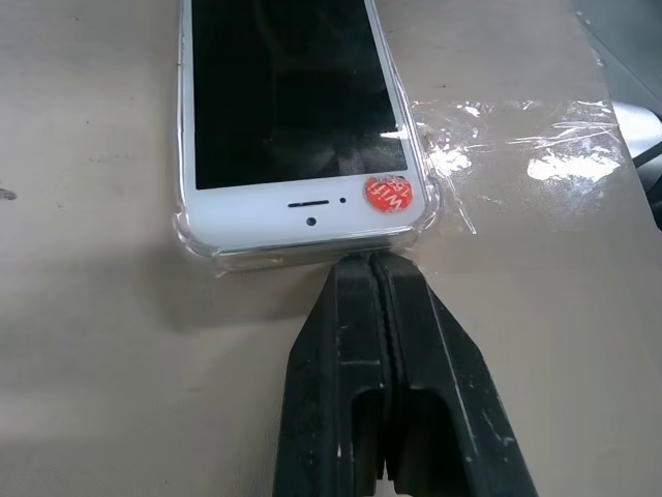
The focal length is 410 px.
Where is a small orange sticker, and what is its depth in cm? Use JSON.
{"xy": [389, 193], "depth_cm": 9.5}
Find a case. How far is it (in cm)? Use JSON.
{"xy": [190, 237], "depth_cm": 8.9}
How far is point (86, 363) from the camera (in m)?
0.087
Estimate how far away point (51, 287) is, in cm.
9.3
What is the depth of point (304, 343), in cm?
7.1
